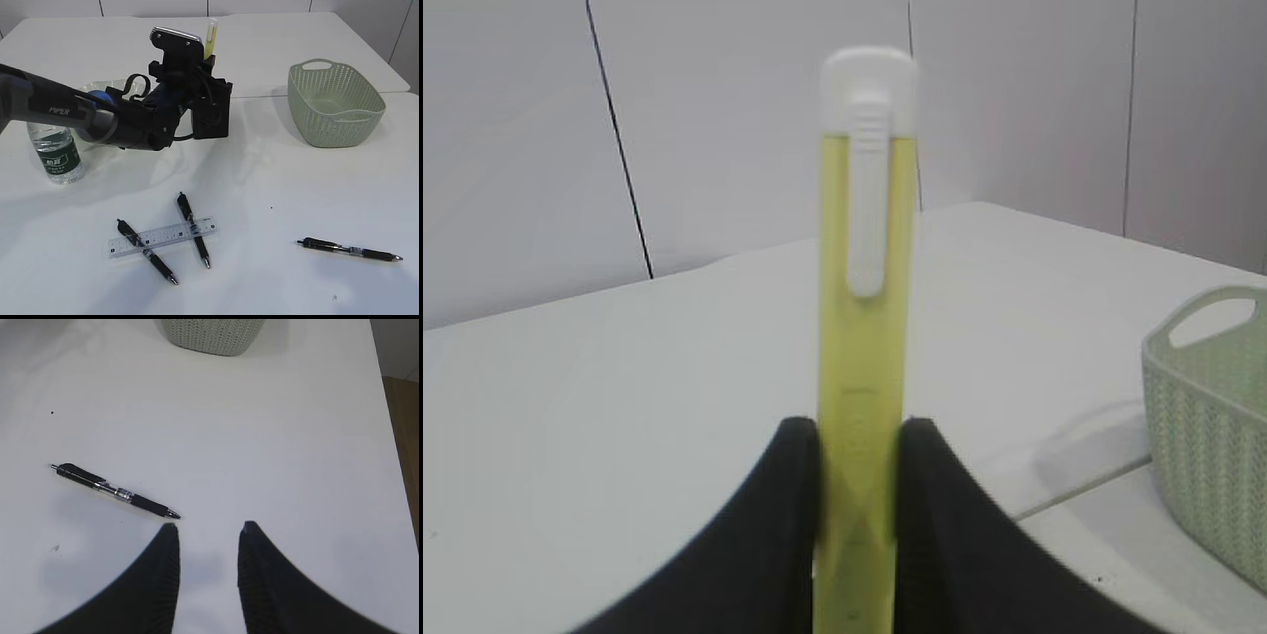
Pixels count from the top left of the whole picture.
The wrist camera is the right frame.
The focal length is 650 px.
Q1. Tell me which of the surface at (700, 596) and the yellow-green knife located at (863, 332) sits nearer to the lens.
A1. the surface at (700, 596)

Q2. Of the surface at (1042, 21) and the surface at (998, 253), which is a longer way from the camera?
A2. the surface at (1042, 21)

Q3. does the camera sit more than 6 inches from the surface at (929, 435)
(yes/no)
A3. no

